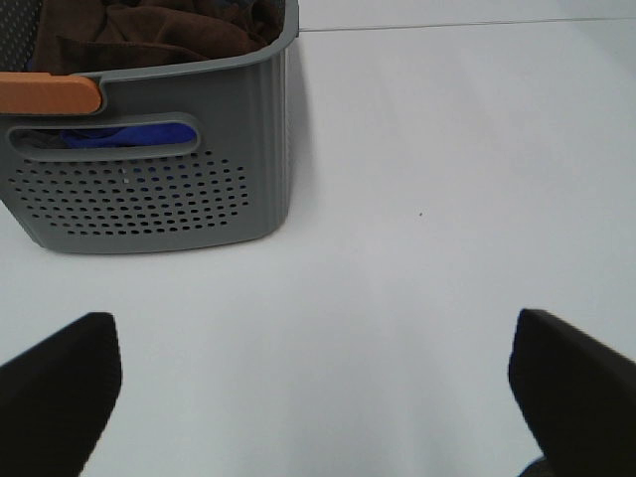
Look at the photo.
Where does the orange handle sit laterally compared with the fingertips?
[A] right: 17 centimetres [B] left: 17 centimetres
B
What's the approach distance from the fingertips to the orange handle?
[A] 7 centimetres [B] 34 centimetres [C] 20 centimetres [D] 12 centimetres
C
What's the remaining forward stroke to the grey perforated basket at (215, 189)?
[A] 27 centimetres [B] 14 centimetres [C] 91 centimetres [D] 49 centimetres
A
